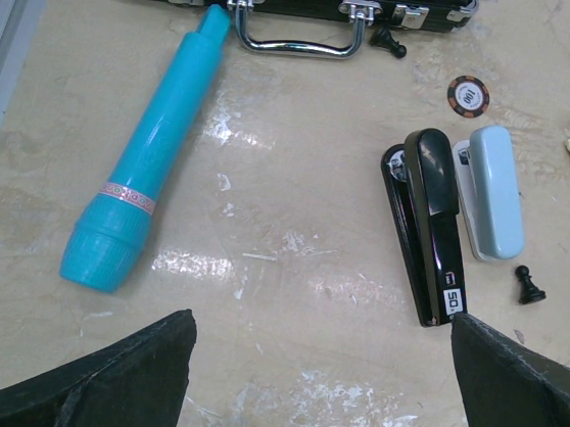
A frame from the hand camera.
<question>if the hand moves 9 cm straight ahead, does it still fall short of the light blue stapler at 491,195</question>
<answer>yes</answer>
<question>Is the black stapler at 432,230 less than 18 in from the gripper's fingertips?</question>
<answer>yes</answer>
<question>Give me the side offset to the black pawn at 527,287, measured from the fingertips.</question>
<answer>right by 16.0 cm</answer>
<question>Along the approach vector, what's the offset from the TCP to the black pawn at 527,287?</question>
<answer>14.0 cm</answer>
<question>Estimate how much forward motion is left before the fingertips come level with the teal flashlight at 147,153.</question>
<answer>17.2 cm</answer>
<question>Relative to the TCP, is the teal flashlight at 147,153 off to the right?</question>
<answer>no</answer>
